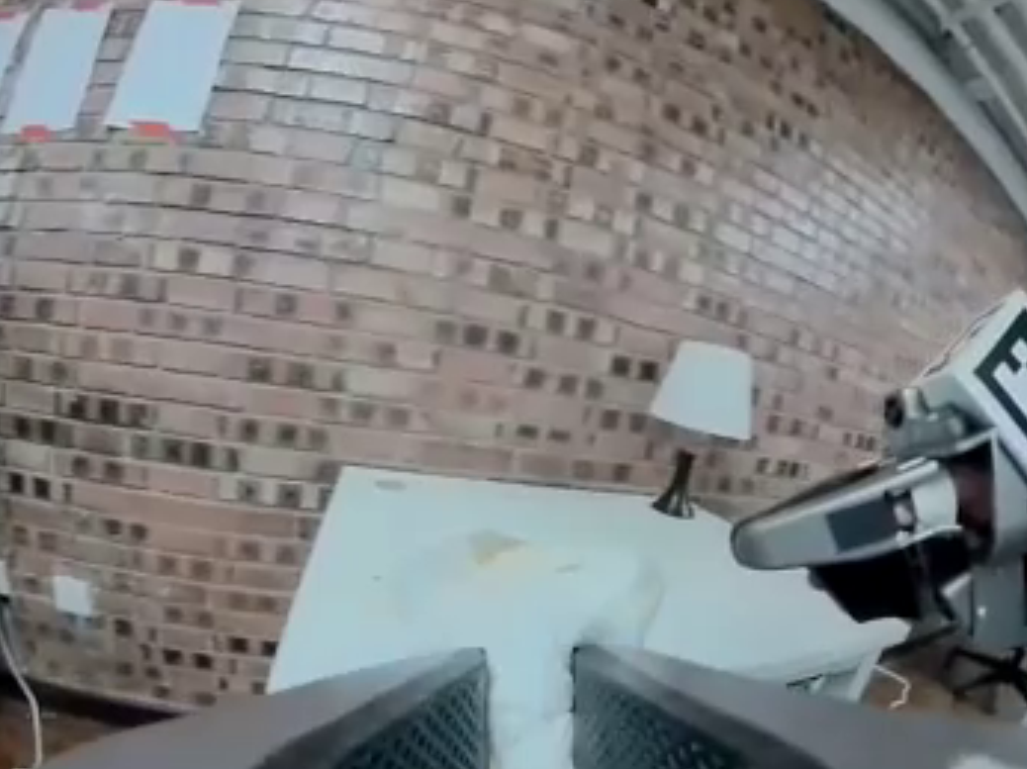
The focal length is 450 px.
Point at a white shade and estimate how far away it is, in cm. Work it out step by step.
Pixel: (710, 381)
Endpoints: (667, 379), (748, 398)
Size in pixels = sqrt((748 - 667)^2 + (398 - 379)^2) = 83 px
Real size: about 16.7 cm
Depth = focal length * real size / size in pixels = 450 * 16.7 / 83 = 90.5 cm
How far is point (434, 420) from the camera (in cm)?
88.5
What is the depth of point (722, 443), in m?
1.090
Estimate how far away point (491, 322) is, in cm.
88.2
